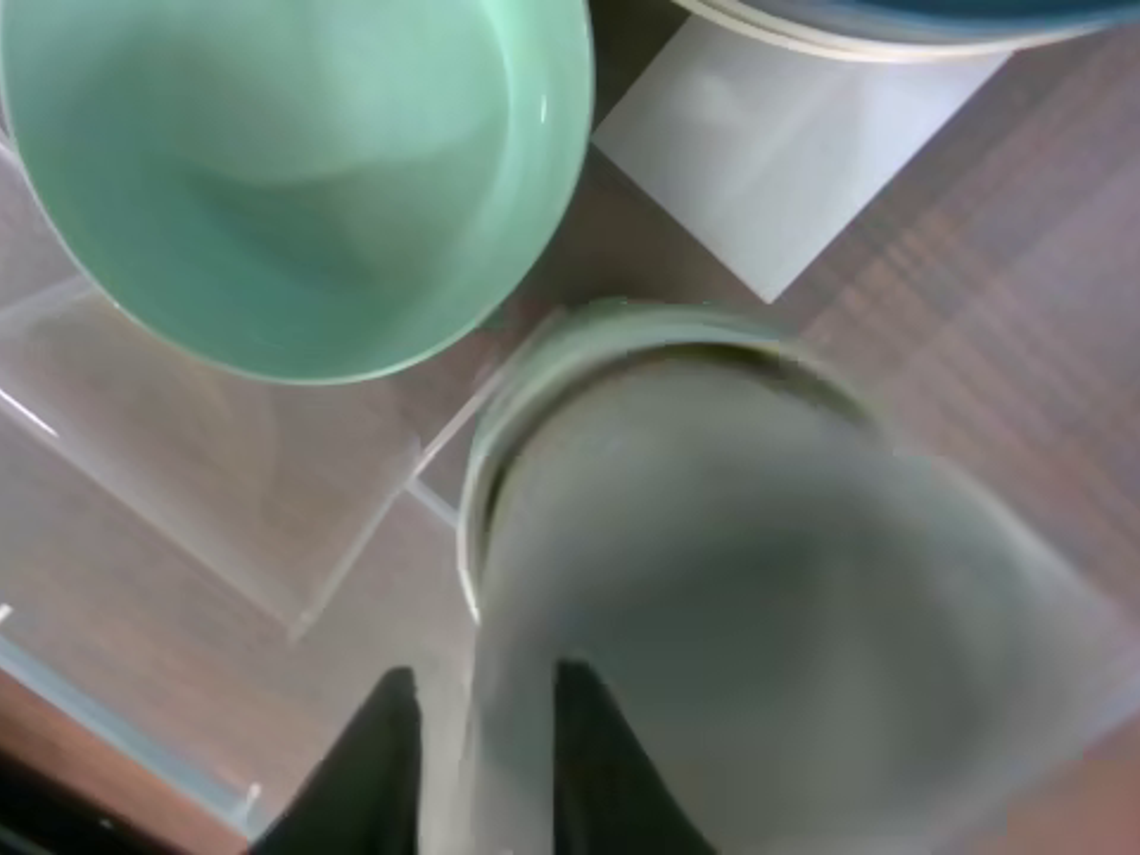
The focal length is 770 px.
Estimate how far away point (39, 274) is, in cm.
24.0
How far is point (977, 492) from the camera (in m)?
0.244
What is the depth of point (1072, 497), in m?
0.243
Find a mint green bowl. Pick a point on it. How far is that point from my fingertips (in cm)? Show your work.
Where the fingertips would meet: pixel (466, 707), depth ≈ 9.5 cm
Mint green bowl: pixel (288, 176), depth ≈ 20.1 cm
Forward = object depth − fingertip depth = 20.1 − 9.5 = 10.6 cm
Right of the fingertips ≈ -4.7 cm
Down from the fingertips ≈ -10.0 cm
Total distance = √(forward² + right² + down²) = √(10.6² + (-4.7)² + (-10.0)²) = 15.3 cm
